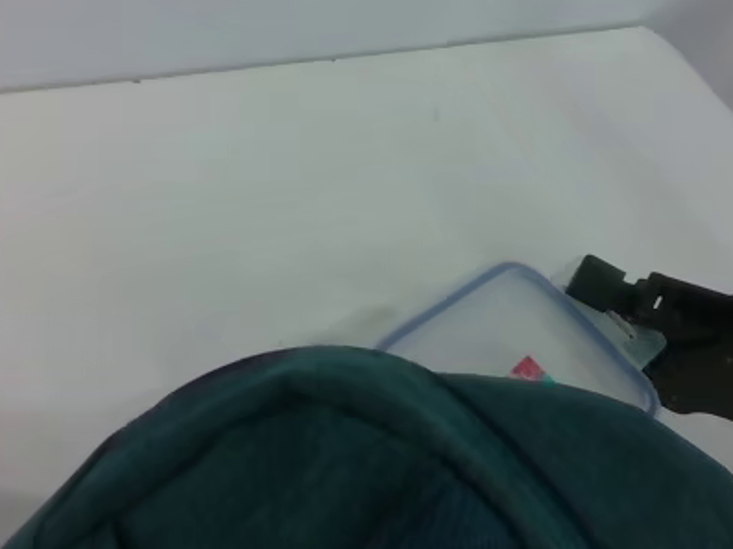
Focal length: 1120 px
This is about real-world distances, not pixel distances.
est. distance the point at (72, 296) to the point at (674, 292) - 30 cm
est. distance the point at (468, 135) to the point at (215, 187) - 19 cm
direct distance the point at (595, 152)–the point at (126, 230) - 34 cm
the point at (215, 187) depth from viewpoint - 48 cm
